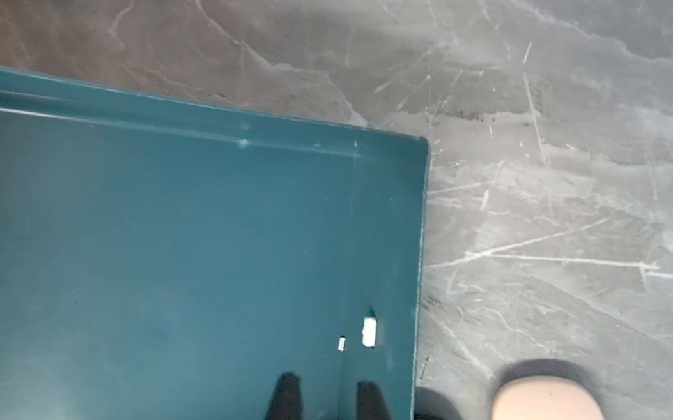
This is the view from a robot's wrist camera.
Along the camera's viewing axis, the spot at <315, 209> is two hundred forty-three millimetres out.
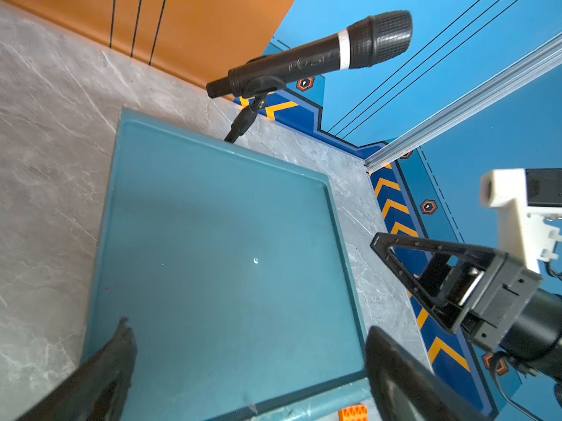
Along the camera's viewing axis, the spot at <221, 335> is one hundred thirty-six millimetres out.
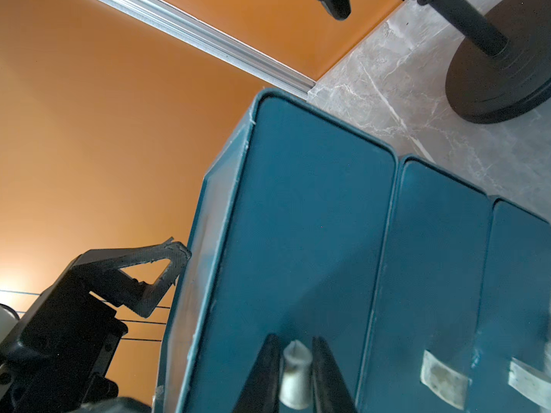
Along the camera's viewing axis, the spot at <308, 251> is one hundred four millimetres out.
